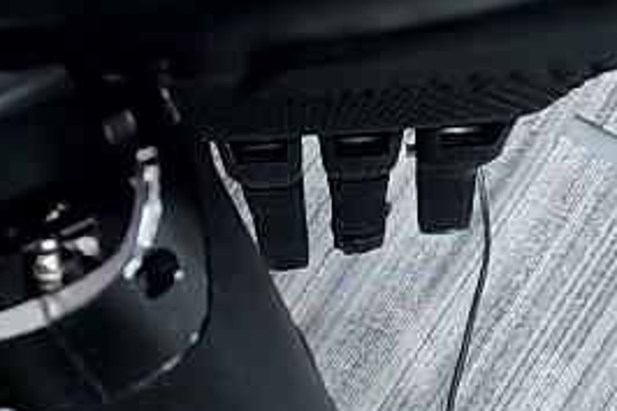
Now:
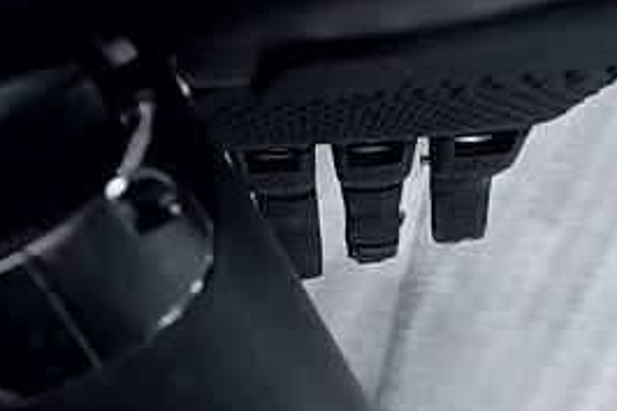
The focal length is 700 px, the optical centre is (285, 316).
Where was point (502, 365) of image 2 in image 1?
out of view
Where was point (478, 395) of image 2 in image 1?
out of view
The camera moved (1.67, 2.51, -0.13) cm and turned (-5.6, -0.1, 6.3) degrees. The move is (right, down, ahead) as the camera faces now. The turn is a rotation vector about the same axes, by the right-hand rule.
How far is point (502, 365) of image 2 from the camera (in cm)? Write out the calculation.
Same point in image 1: out of view, so can't triangulate
Estimated depth ≈ 52.6 cm
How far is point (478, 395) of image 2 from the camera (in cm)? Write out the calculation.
Same point in image 1: out of view, so can't triangulate
Estimated depth ≈ 52.5 cm
